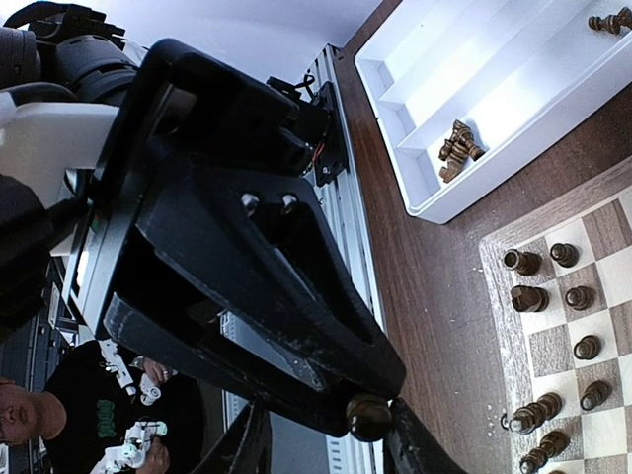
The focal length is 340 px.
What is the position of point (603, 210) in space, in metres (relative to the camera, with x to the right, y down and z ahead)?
(0.177, -0.015, 0.158)

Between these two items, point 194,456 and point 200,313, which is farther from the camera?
point 194,456

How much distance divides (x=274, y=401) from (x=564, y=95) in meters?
0.246

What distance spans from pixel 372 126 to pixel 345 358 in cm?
40.1

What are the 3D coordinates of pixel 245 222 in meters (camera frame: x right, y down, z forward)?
(-0.017, -0.003, 0.074)

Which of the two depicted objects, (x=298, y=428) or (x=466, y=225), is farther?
(x=298, y=428)

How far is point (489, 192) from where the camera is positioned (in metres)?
0.266

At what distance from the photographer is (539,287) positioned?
184 millimetres

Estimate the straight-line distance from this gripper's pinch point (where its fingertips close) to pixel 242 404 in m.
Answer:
0.631

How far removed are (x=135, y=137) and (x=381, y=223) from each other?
0.330 meters

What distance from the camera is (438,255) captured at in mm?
303

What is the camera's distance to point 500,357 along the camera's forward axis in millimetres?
226

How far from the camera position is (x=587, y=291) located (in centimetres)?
15.8

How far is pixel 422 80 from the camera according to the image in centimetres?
34.9

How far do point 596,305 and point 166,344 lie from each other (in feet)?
0.729

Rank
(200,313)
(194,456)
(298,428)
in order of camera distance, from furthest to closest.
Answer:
(194,456), (298,428), (200,313)

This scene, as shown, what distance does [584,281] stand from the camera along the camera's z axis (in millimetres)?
164

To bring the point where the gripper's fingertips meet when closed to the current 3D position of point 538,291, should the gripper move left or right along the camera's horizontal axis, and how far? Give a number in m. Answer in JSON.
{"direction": "right", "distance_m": 0.135}

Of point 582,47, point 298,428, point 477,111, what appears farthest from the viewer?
point 298,428

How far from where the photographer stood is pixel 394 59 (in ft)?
1.332

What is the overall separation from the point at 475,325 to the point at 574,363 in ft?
0.331

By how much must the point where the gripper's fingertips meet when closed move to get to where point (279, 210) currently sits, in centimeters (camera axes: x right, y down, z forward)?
(-1.4, -6.2, 0.7)

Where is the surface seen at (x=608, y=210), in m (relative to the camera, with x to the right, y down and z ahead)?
(0.179, -0.015, 0.155)

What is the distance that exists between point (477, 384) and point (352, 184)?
29.8 centimetres

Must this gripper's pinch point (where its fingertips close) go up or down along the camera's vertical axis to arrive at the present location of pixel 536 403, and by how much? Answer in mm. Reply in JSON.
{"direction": "down", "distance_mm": 42}

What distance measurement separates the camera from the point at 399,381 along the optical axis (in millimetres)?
84

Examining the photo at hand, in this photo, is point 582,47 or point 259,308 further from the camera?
point 582,47
